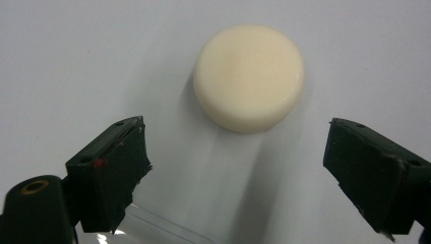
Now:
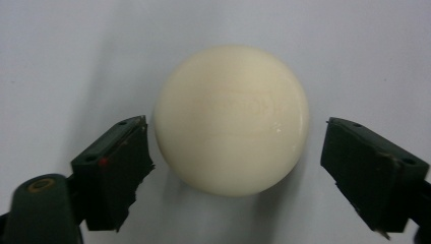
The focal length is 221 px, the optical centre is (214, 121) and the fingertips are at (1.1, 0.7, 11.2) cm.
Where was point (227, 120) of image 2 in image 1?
[246, 67]
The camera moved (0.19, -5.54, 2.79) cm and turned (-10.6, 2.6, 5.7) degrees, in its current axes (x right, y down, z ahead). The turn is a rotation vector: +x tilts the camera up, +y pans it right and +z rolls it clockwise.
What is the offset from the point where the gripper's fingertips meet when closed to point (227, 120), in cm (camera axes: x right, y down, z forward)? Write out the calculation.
Match in image 1: (246, 67)
Lens distortion: small
With the camera's turn undone = (246, 67) rotated by (10.6, -2.6, -5.7) degrees = (230, 19)
Shift in y = 19 - 120 = -101 px
Pixels from centre = 19 - 121 = -102 px
Depth = (focal length · move down - pixels from centre · move ahead) / shift = (221 · (-5.54) - (-102) · 2.79) / (-101) = (-1224.34 - (-284.58)) / (-101) = -939.76 / (-101) = 9.3 cm
Right of the camera = (x - centre x) · depth / focal length = (227 - 214) · 9.3 / 221 = 0.5 cm
Down from the camera = (y - centre y) · depth / focal length = (120 - 121) · 9.3 / 221 = 0.0 cm
From the fingertips = (right, down, depth) - fingertips = (0.5, 0.0, 9.3) - (1.1, 0.7, 11.2) = (-0.6, -0.7, -1.9) cm
Between the fingers? maybe
